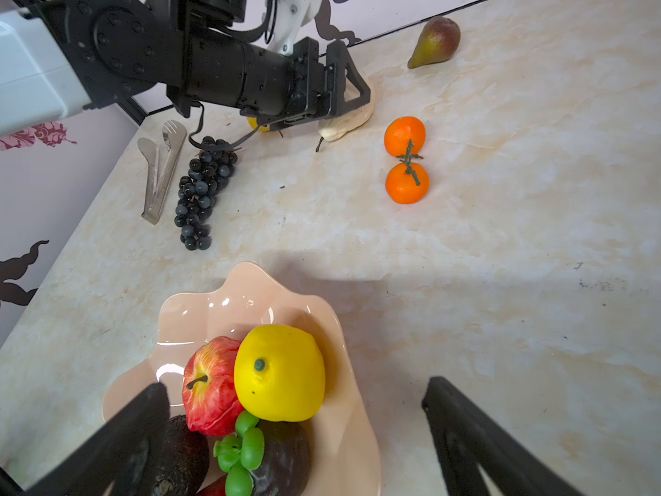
To protect a centred gripper from the brownish pear, on which side should a bumper pad go, left or right?
right
Which of left or right would make the claim 'the brownish pear isn't on the gripper's ___' the truth, judging by the camera view?
left
